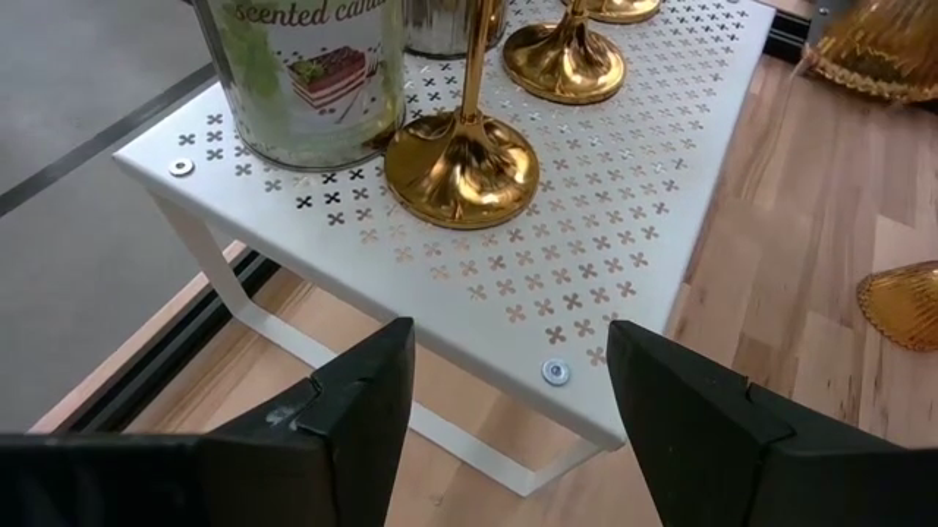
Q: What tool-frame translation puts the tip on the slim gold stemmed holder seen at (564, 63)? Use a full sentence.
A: Relative to the gripper's fingertips, the slim gold stemmed holder seen at (564, 63) is positioned 1.4 inches to the right, 2.8 inches up and 6.5 inches forward.
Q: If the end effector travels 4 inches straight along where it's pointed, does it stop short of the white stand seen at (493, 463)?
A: Yes.
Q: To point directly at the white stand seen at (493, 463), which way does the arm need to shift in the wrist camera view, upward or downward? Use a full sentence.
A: In the gripper's camera frame, the direction toward the white stand seen at (493, 463) is down.
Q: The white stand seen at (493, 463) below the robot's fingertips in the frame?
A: Yes.
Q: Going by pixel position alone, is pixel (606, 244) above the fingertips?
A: Yes.
